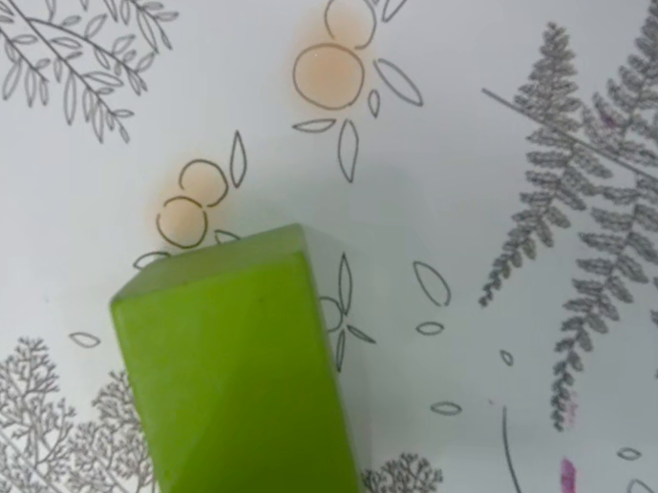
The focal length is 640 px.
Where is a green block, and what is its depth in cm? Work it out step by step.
Pixel: (222, 339)
Edges: (158, 480), (347, 435)
Span in the image = √((347 − 158)² + (480 − 435)²) = 194 px
Actual span ≈ 2.9 cm
Depth = focal length × actual span / span in the image = 640 × 2.9 / 194 = 9.6 cm
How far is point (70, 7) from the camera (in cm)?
11.7
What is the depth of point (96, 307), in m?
0.124
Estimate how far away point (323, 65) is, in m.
0.118
